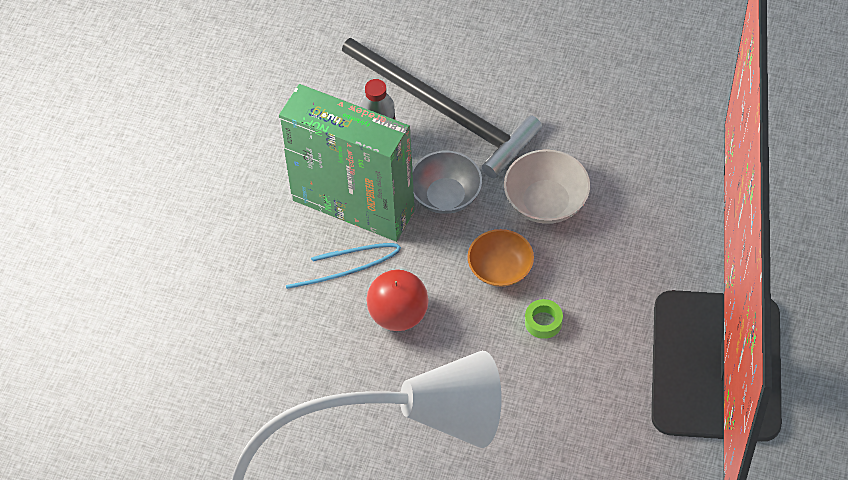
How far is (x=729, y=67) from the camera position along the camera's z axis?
9.004ft

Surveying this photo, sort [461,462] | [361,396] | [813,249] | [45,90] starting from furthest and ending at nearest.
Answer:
[45,90] > [813,249] > [461,462] > [361,396]

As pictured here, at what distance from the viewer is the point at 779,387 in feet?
8.01

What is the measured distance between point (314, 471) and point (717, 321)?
1.910 ft

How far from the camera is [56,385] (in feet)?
8.14

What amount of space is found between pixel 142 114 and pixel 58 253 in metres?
0.26

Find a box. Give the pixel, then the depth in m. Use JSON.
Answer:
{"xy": [348, 161], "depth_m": 2.476}

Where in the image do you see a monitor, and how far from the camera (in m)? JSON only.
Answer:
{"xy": [746, 293], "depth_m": 2.103}

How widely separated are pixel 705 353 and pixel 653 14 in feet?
1.96

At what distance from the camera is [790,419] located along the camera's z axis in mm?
2426

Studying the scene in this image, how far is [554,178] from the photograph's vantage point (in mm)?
2636

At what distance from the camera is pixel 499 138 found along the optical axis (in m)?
2.65

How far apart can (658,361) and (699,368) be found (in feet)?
0.18

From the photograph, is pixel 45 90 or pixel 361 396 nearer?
pixel 361 396

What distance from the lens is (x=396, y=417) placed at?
2.44 metres

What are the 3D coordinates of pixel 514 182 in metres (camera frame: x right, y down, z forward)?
(0.129, -0.082, 2.619)

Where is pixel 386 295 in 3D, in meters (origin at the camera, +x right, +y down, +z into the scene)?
(-0.050, 0.074, 2.458)

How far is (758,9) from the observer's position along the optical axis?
2164 mm

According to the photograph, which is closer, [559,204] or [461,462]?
[461,462]
